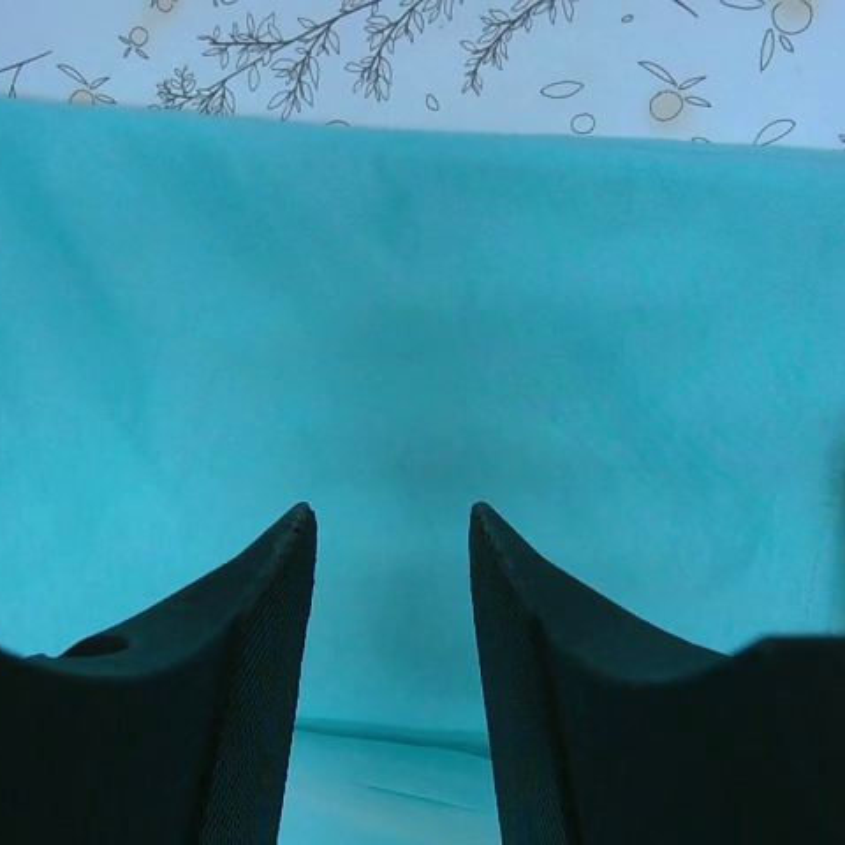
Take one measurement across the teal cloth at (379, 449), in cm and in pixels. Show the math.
Physical size: about 19.0 cm
Edges: (362, 723), (399, 133)
Apparent size = sqrt((399 - 362)^2 + (723 - 133)^2) = 591 px
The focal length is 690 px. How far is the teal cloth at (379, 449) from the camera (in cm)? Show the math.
Depth = focal length * physical size / apparent size = 690 * 19.0 / 591 = 22.2 cm
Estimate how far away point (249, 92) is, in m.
0.208
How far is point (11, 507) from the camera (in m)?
0.243
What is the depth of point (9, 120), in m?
0.221
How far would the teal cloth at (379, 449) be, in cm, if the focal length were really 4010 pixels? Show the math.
Depth = focal length * physical size / apparent size = 4010 * 19.0 / 591 = 128.9 cm
